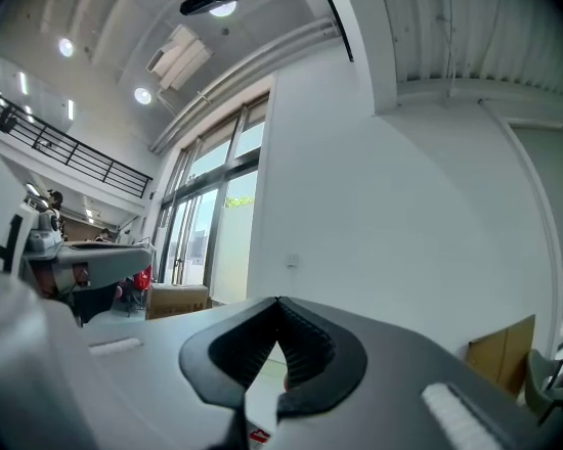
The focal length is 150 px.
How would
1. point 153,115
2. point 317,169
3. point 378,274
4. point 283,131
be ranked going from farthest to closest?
point 153,115
point 283,131
point 317,169
point 378,274

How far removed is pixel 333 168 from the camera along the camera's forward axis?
1.066 meters

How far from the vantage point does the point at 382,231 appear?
80.2cm

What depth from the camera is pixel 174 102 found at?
3.027m

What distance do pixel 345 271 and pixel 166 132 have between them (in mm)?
5700

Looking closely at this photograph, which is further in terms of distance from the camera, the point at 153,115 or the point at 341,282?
the point at 153,115

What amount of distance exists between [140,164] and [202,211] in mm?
4176

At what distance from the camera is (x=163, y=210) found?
347.4 cm

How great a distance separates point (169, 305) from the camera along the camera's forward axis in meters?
0.867

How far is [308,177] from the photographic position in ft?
3.774

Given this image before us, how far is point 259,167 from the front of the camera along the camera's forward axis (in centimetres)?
144.7

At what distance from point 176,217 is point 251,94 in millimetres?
3018

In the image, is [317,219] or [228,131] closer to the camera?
[317,219]

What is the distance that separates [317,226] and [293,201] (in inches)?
11.09

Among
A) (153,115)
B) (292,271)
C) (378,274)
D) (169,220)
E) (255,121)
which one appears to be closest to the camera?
(378,274)

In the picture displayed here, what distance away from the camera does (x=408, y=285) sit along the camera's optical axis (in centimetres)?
65.4

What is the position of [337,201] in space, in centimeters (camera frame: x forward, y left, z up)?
(98.9, -37.1, 15.2)

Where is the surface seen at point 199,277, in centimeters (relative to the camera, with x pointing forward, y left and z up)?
(194.0, 114.1, -73.9)

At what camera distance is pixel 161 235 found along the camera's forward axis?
3041 mm

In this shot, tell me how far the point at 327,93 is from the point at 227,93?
105.31 inches

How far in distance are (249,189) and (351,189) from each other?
1362 millimetres

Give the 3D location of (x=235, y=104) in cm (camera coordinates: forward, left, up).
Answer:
(282.8, 100.6, 267.6)

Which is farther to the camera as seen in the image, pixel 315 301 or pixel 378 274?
pixel 315 301
